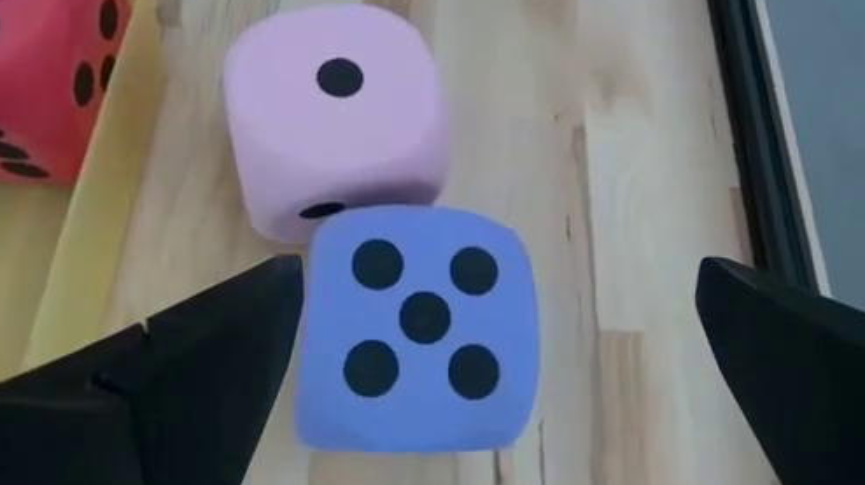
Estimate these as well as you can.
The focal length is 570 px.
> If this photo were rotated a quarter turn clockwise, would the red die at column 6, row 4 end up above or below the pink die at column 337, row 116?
above
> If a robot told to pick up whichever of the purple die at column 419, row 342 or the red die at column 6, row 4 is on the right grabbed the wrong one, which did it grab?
the red die
